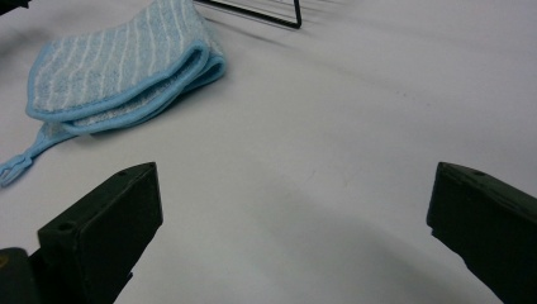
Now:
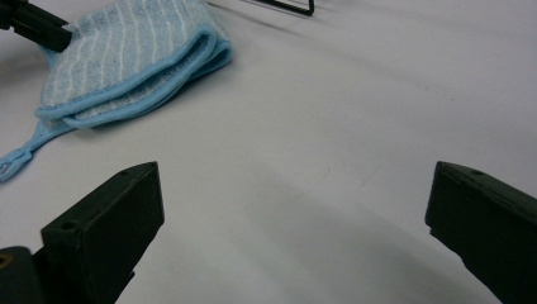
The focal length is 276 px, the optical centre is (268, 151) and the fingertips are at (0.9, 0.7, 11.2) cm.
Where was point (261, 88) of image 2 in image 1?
[252, 98]
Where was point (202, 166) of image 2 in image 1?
[195, 171]
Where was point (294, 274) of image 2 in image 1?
[289, 274]
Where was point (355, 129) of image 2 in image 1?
[340, 134]
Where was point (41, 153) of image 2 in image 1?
[41, 160]
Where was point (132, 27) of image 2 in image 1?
[134, 39]
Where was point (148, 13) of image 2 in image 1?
[151, 27]
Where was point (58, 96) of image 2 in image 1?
[56, 100]
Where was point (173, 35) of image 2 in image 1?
[171, 49]
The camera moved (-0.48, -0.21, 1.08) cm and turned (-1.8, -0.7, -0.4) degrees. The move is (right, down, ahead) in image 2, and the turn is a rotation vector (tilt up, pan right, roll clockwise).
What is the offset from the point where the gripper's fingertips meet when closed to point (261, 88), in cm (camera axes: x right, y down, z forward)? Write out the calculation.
In image 1: (252, 98)
Lens distortion: small
With the camera's turn undone = (252, 98) rotated by (1.8, 0.7, 0.4) degrees = (256, 89)
Shift in x = 256 − 261 = -5 px, too small to triangulate
Depth by eye ≈ 19.6 cm
Right of the camera = (x − centre x) × depth ÷ focal length = (261 − 268) × 19.6 ÷ 276 = -0.5 cm
Down from the camera = (y − centre y) × depth ÷ focal length = (88 − 151) × 19.6 ÷ 276 = -4.5 cm
Offset = (right, down, depth) − fingertips = (-0.5, -4.5, 19.6) − (0.9, 0.7, 11.2) = (-1.4, -5.2, 8.4) cm
Is that point where the fingertips would close? no
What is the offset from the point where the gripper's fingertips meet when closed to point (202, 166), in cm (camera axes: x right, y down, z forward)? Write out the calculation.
In image 1: (195, 171)
Lens distortion: small
With the camera's turn undone = (195, 171) rotated by (1.8, 0.7, 0.4) degrees = (199, 162)
Shift in y = 162 − 166 = -4 px, too small to triangulate
Depth by eye ≈ 16.8 cm
Right of the camera = (x − centre x) × depth ÷ focal length = (202 − 268) × 16.8 ÷ 276 = -4.0 cm
Down from the camera = (y − centre y) × depth ÷ focal length = (166 − 151) × 16.8 ÷ 276 = 0.9 cm
Offset = (right, down, depth) − fingertips = (-4.0, 0.9, 16.8) − (0.9, 0.7, 11.2) = (-4.9, 0.2, 5.6) cm
Is that point where the fingertips would close? no
